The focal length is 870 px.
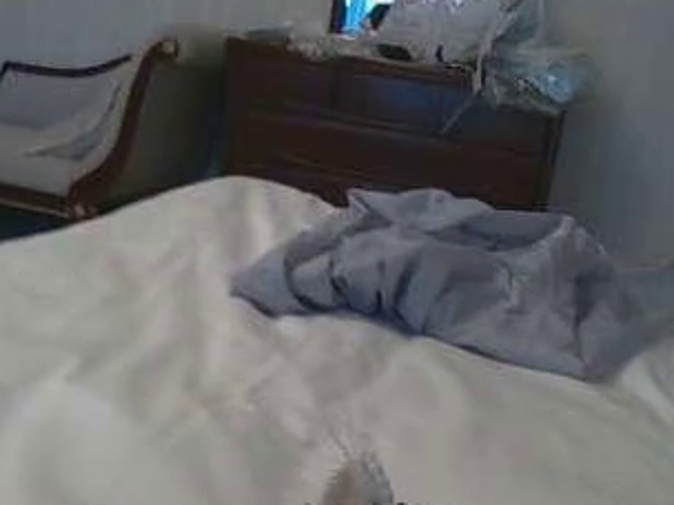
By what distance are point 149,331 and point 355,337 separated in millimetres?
201

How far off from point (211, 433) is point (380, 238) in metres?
0.432

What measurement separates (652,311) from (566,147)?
2249 mm

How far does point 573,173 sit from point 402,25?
2.805 feet

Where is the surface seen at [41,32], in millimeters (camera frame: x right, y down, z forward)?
(-1248, -925, 3762)

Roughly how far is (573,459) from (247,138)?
2565 millimetres

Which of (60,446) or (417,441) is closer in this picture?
(60,446)

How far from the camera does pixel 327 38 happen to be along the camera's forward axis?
311.8 centimetres

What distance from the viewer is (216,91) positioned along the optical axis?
334.6 cm

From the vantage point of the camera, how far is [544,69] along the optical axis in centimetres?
280.4

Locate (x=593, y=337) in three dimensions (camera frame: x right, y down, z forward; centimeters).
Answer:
(27.0, 9.0, 90.9)

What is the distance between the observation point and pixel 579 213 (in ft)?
10.828

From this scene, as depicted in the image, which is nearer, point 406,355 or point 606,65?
point 406,355

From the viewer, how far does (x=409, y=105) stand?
2.920 metres

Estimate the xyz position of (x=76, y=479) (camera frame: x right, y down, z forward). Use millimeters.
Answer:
(-154, 134, 504)

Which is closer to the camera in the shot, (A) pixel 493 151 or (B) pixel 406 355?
(B) pixel 406 355

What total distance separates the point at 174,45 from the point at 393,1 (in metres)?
0.792

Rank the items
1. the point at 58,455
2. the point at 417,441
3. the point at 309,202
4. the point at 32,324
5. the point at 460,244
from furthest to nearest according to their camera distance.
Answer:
the point at 309,202
the point at 460,244
the point at 32,324
the point at 417,441
the point at 58,455

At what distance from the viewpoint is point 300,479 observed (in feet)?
1.807

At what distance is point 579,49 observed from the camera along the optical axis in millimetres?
2967

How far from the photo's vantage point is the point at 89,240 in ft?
3.556

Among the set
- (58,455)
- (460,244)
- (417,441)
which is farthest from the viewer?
(460,244)

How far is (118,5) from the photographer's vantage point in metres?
3.653
